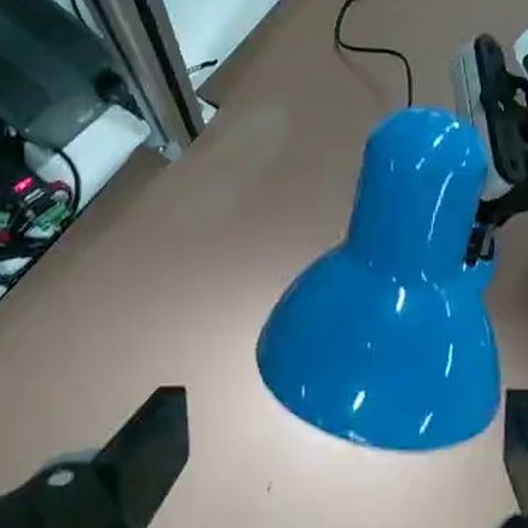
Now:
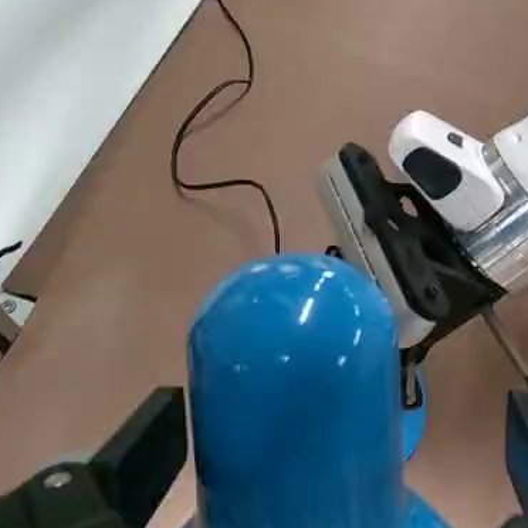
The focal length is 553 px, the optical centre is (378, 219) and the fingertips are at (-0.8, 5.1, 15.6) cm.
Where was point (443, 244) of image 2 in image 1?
out of view
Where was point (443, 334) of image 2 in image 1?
[521, 208]
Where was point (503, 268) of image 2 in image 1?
out of view
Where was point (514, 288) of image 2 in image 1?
out of view
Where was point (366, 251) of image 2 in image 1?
[475, 121]
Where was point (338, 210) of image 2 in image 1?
[462, 86]
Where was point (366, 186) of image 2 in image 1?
[488, 72]
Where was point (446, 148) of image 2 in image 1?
out of view
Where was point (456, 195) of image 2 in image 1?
out of view
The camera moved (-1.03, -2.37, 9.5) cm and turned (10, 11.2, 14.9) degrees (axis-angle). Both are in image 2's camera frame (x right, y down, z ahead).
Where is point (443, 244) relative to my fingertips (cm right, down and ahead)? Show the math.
Same point in image 1: out of view, so can't triangulate
Depth by eye ≈ 29.9 cm
Right of the camera = (x - centre x) * depth / focal length = (443 - 378) * 29.9 / 553 = 3.5 cm
Down from the camera = (y - centre y) * depth / focal length = (244 - 219) * 29.9 / 553 = 1.4 cm
Offset = (right, down, depth) - fingertips = (3.5, 1.4, 29.9) - (-0.8, 5.1, 15.6) = (4.3, -3.7, 14.3) cm
Between the fingers? no
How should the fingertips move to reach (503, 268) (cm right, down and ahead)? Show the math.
Same point in image 1: out of view, so can't triangulate
Depth by eye ≈ 30.4 cm
Right of the camera = (x - centre x) * depth / focal length = (503 - 378) * 30.4 / 553 = 6.9 cm
Down from the camera = (y - centre y) * depth / focal length = (268 - 219) * 30.4 / 553 = 2.7 cm
Offset = (right, down, depth) - fingertips = (6.9, 2.7, 30.4) - (-0.8, 5.1, 15.6) = (7.7, -2.4, 14.8) cm
Between the fingers? no
